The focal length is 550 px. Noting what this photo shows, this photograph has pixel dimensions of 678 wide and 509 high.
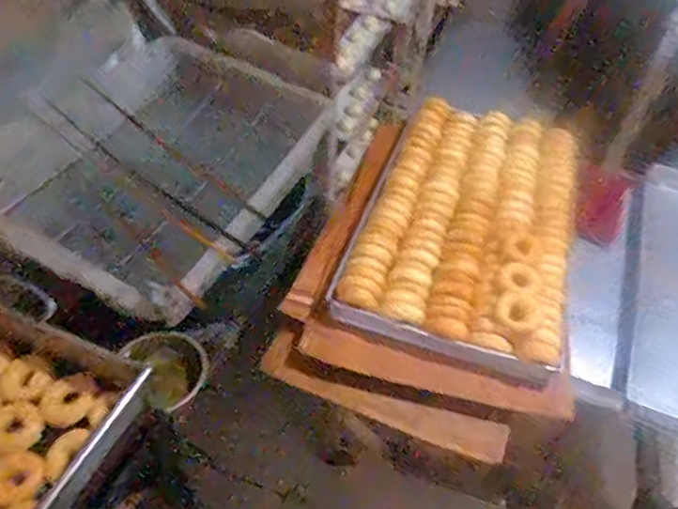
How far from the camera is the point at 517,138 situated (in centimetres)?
122.0

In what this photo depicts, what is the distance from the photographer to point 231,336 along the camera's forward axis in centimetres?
96.7

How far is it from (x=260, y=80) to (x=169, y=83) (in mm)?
214

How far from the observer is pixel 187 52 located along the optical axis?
1256mm

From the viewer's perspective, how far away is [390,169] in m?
1.090

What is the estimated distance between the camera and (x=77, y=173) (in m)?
1.024

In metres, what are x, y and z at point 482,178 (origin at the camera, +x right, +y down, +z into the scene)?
(0.289, -0.152, 1.106)

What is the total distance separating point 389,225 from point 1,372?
0.658 m

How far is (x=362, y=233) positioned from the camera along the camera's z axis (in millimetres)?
967

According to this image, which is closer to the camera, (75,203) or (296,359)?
(296,359)

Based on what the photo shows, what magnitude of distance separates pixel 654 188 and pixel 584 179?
0.625 feet

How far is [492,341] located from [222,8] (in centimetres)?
104.2

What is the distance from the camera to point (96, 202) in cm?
103.0

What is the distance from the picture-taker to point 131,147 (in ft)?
3.559

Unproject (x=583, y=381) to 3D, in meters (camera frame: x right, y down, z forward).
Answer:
(0.412, 0.214, 0.923)

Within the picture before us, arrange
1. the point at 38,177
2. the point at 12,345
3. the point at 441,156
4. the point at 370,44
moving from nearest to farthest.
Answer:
the point at 12,345
the point at 38,177
the point at 441,156
the point at 370,44

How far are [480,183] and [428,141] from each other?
156mm

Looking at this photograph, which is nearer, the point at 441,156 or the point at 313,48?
the point at 441,156

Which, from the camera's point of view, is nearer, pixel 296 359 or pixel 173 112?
pixel 296 359

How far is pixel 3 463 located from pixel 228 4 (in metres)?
1.093

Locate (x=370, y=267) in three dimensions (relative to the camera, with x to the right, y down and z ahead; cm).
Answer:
(5.3, 2.1, 92.1)

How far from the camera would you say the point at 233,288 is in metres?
0.971

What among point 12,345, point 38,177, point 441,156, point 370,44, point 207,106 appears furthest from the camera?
point 370,44
